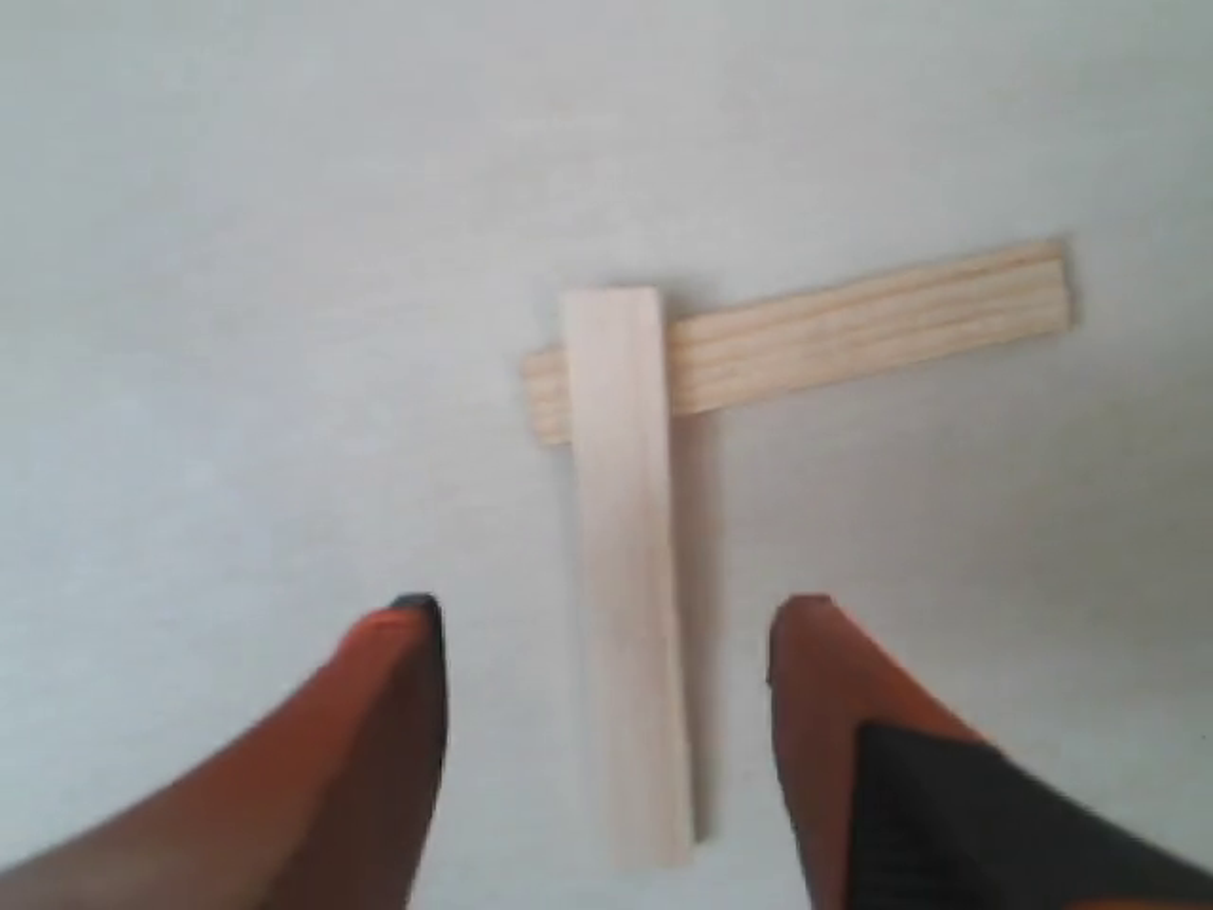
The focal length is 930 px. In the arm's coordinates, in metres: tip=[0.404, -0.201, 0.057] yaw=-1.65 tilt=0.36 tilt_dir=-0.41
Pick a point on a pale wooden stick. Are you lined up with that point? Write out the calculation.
Pale wooden stick: at (613, 327)
Going straight down, the gripper lands at: (565, 556)
Offset right in the picture ≈ 0.010 m
Offset up in the picture ≈ 0.049 m
Picture right, in the arm's axes = (cos(yaw), sin(yaw)) = (cos(-1.65), sin(-1.65)) = (-0.079, -0.997)
Picture up, in the arm's axes = (-sin(yaw), cos(yaw)) = (0.997, -0.079)
Move = offset right * picture right + offset up * picture up = 0.010 * (-0.079, -0.997) + 0.049 * (0.997, -0.079) = (0.048, -0.014) m
Goal = tip + move = (0.404, -0.201) + (0.048, -0.014) = (0.452, -0.215) m
Distance to move = sqrt(0.048^2 + (-0.014)^2) = 0.050 m
Lined up (within 0.02 m)? 0.050 >= 0.02, so no
